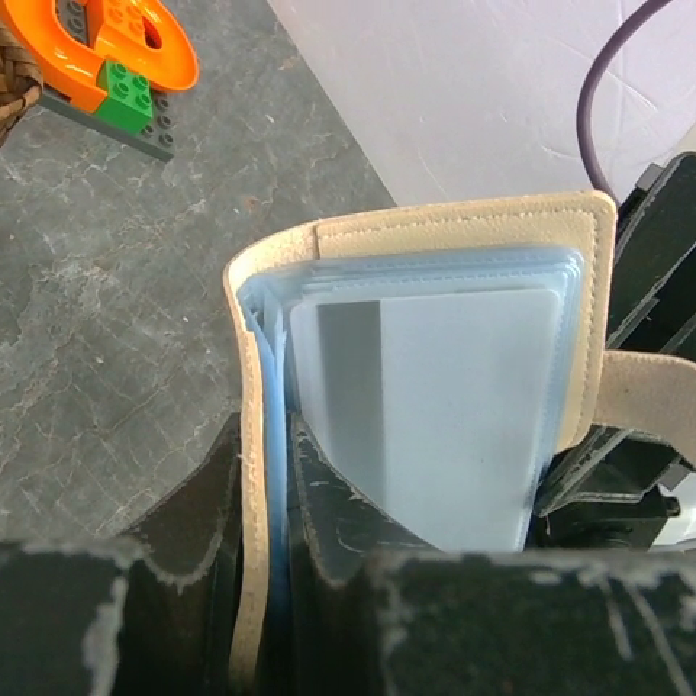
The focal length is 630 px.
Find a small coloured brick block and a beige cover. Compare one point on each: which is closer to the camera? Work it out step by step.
Small coloured brick block: pixel (123, 109), depth ≈ 37.9 cm
Beige cover: pixel (657, 395), depth ≈ 14.4 cm
Depths: 14.4 < 37.9
Closer to the camera: beige cover
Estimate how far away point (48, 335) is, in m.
0.308
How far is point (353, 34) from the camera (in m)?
0.672
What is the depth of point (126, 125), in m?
0.391
